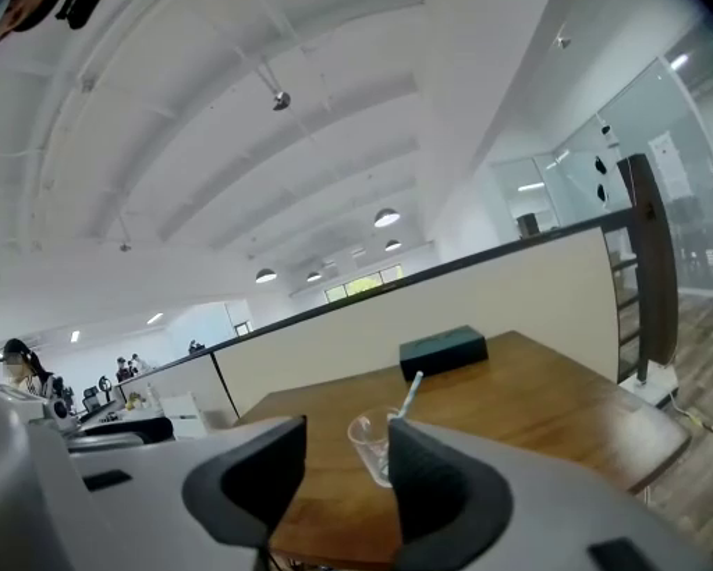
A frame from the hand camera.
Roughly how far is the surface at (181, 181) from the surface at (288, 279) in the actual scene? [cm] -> 402.7 cm
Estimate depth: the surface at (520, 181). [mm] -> 2988 mm
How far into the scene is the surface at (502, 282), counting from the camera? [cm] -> 63.7 cm
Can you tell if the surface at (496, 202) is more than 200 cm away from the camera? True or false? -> true
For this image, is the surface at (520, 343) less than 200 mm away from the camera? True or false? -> false
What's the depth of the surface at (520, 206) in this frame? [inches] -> 118.4 in
